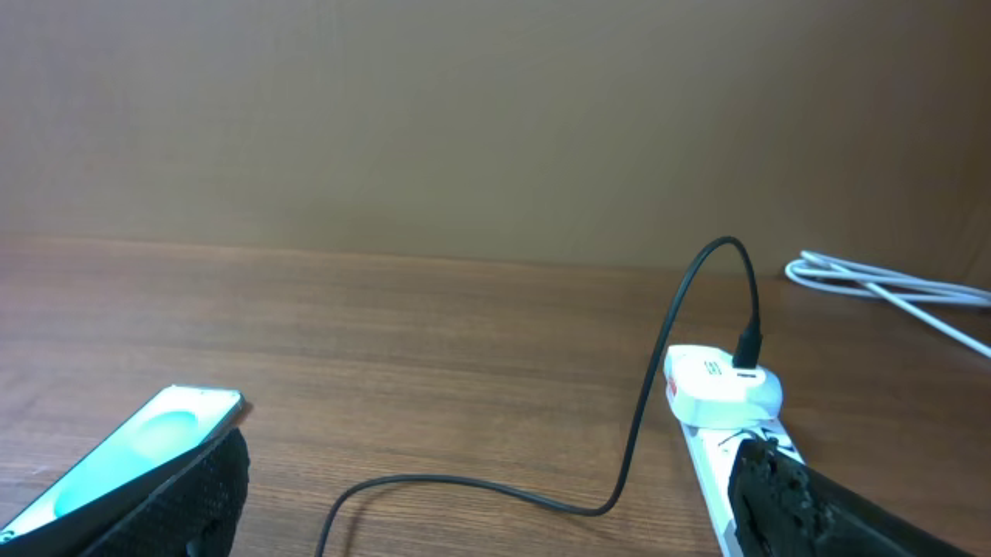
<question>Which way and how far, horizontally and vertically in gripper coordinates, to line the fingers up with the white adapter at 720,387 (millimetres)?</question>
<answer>Move 150 millimeters right and 132 millimeters down.</answer>
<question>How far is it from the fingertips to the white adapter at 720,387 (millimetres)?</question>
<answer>Close to 282 millimeters.</answer>
